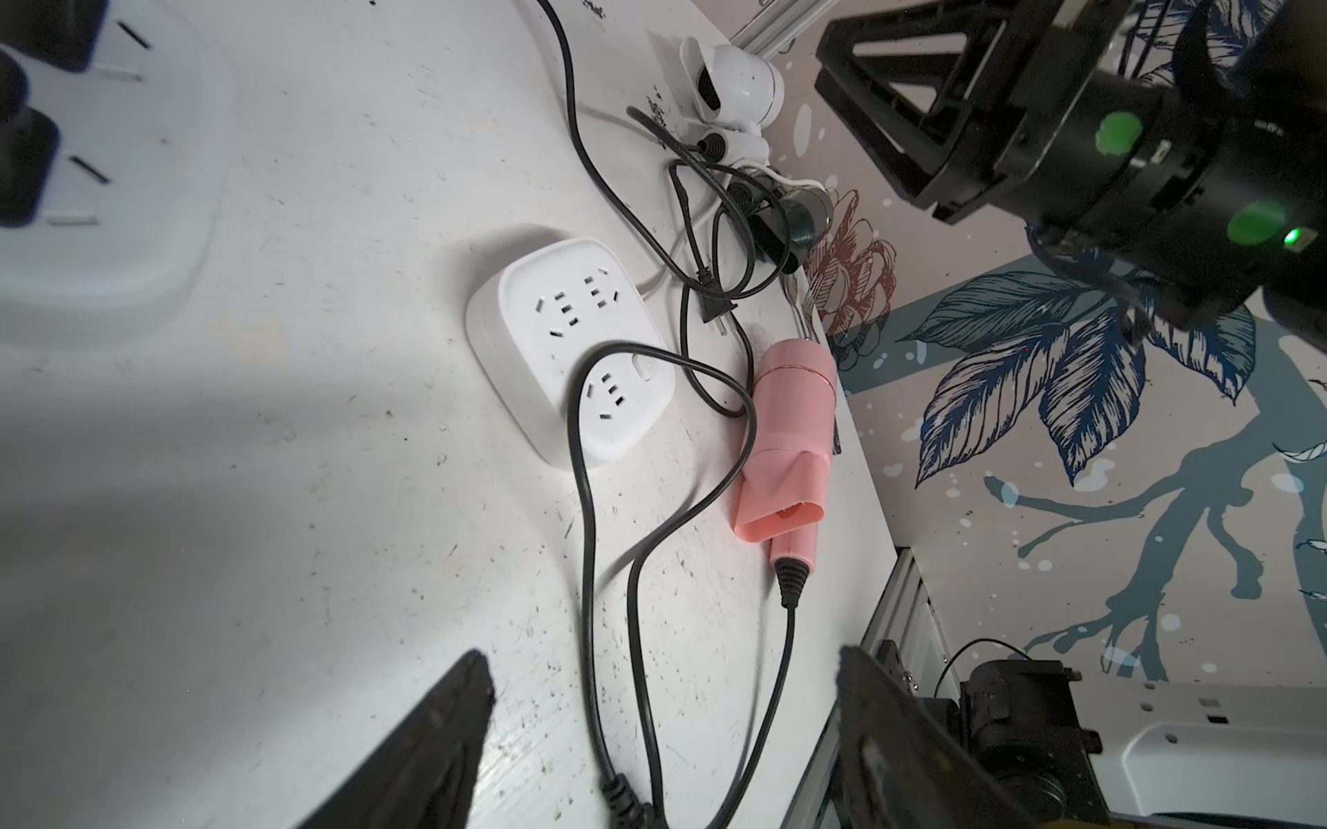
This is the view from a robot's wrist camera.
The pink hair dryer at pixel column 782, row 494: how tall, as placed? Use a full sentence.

The pink hair dryer at pixel column 782, row 494 stands 6.5 cm high.

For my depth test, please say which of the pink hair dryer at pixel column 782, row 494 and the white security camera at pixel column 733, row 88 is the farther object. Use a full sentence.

In this photo, of the pink hair dryer at pixel column 782, row 494 and the white security camera at pixel column 733, row 88, the more distant one is the white security camera.

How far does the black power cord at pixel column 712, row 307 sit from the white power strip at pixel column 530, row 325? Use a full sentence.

As the crow flies, the white power strip at pixel column 530, row 325 to the black power cord at pixel column 712, row 307 is 20.4 cm.

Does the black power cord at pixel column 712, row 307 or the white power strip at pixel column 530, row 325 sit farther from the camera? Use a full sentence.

Between the black power cord at pixel column 712, row 307 and the white power strip at pixel column 530, row 325, the object deeper in the scene is the black power cord.

